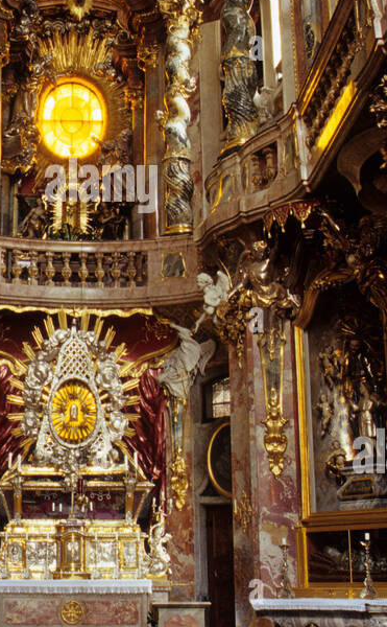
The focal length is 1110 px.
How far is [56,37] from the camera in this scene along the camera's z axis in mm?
23702

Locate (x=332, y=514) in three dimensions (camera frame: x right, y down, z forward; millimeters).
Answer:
(1837, 2669, 15302)

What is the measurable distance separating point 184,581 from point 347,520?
5868mm

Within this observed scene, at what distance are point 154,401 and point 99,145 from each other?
20.1ft

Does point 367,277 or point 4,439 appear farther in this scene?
point 4,439

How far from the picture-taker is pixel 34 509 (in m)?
19.7

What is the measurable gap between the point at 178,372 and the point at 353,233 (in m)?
6.66

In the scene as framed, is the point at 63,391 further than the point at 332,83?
Yes

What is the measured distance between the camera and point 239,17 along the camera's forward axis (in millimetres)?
18973

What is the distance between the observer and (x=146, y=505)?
68.0ft

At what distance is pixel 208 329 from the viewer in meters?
20.1

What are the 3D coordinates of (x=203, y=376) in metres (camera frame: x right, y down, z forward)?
(0.19, 1.18, 21.29)

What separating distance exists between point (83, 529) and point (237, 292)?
15.1 feet

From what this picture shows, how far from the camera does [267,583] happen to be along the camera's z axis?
15.9 m

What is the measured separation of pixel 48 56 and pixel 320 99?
35.4ft

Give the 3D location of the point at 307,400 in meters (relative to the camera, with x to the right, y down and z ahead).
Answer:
(1.62, 1.24, 16.34)

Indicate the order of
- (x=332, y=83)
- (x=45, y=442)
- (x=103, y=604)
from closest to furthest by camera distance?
(x=332, y=83)
(x=103, y=604)
(x=45, y=442)

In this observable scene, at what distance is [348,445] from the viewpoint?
51.1 feet

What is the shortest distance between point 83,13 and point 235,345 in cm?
937

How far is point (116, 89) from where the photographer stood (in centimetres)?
2398

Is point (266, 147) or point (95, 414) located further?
point (95, 414)

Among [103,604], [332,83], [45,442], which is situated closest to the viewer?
[332,83]

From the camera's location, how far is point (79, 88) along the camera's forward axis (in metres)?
24.0
